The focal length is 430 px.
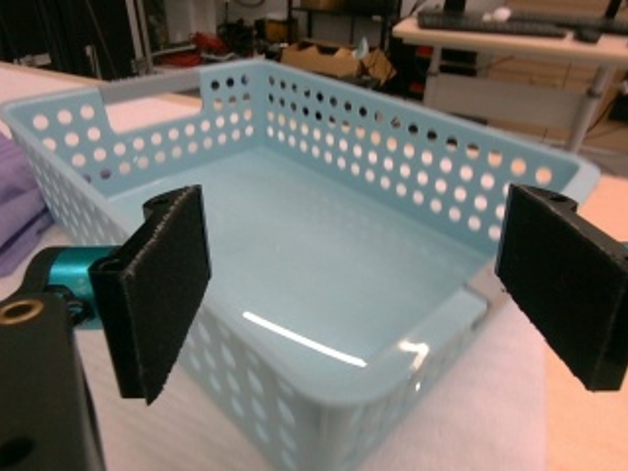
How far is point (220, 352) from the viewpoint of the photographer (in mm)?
143

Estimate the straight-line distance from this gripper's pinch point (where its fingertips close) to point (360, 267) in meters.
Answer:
0.162

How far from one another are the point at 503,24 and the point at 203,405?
4.842 feet

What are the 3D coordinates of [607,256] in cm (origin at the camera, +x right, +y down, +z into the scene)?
(4.9, 0.3, 7.0)

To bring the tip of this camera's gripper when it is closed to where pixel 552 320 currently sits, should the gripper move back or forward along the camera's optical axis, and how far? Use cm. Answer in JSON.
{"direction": "back", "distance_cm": 2.6}

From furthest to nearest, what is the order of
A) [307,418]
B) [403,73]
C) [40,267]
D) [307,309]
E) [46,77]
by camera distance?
[403,73] > [46,77] > [307,309] > [307,418] > [40,267]

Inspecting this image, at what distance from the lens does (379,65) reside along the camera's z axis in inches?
104.99

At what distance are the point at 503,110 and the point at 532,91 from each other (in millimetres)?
127

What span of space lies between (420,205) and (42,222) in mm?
264

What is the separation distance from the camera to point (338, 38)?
302.7 cm

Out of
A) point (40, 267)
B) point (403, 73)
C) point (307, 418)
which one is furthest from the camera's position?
point (403, 73)

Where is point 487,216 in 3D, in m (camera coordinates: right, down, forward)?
(0.114, -0.012, 0.278)

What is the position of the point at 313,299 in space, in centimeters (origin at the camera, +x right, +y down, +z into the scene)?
(-0.1, 3.7, 25.0)

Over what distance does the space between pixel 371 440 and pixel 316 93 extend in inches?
10.61

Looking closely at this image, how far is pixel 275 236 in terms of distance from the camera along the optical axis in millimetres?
297

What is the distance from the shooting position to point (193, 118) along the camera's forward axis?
0.357 meters

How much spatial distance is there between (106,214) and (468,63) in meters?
2.582

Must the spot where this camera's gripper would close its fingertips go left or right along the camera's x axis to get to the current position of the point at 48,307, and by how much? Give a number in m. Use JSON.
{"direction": "left", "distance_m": 0.050}

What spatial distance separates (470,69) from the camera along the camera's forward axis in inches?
92.76

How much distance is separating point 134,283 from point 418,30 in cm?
142.4

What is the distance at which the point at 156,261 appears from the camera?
0.079m

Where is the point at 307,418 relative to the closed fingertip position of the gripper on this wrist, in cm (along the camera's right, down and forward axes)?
(-1.2, 4.3, 0.3)

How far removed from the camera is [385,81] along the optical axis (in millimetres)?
2770

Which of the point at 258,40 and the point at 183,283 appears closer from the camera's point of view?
the point at 183,283

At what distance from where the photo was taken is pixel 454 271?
0.271m

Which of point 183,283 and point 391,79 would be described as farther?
point 391,79

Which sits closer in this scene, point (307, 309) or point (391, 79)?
point (307, 309)
